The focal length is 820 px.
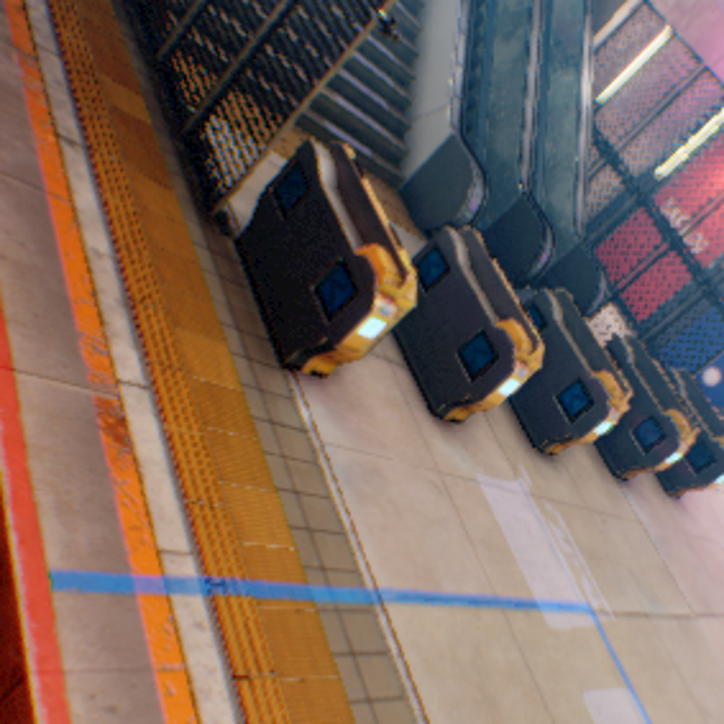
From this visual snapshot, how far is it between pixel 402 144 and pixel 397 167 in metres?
0.36

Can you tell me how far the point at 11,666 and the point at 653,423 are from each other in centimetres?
909

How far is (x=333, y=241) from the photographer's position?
749cm

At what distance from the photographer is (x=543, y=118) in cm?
1681

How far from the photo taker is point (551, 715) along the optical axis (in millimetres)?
6454

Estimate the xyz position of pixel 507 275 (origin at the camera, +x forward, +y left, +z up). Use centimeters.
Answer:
(1381, -252, 144)

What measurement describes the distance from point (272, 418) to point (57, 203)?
226cm

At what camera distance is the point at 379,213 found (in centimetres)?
749

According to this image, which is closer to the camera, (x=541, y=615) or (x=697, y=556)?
(x=541, y=615)

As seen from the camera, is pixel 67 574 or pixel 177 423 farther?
pixel 177 423

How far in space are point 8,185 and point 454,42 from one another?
27.7 feet

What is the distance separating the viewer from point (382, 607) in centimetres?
611

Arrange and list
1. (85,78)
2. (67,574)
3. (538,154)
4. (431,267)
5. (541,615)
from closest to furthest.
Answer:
(67,574), (541,615), (85,78), (431,267), (538,154)

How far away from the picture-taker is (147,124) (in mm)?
9027

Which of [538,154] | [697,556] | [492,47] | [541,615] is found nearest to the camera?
[541,615]

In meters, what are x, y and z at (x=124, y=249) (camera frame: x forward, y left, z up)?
(7.17, 1.78, 0.84)

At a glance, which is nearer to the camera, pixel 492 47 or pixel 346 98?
pixel 346 98

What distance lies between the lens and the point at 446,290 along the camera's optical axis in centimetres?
915

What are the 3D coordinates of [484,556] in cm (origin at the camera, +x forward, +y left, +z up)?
(752, -117, -184)

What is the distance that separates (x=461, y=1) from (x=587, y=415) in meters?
7.51

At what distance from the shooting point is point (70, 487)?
16.9ft

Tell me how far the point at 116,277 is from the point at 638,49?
13408mm

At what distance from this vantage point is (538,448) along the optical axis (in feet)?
33.2
